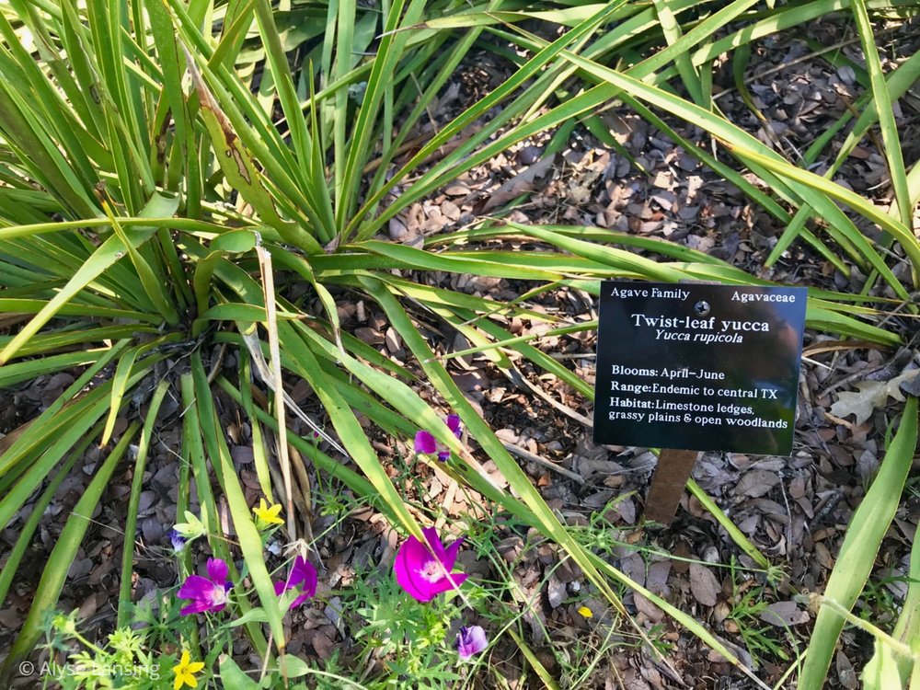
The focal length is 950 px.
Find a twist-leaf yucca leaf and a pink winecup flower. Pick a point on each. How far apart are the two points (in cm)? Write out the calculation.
Twist-leaf yucca leaf: at (242, 166), depth ≈ 69.8 cm
Pink winecup flower: at (427, 566), depth ≈ 67.4 cm
Offset in the image plane ≈ 32.0 cm
Depth offset = 69.8 − 67.4 = 2.4 cm
Distance = √(offset in the image plane² + depth offset²) = √(32.0² + 2.4²) = 32.1 cm
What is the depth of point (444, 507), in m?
0.805
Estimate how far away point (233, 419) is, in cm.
85.7
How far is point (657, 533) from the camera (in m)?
0.803
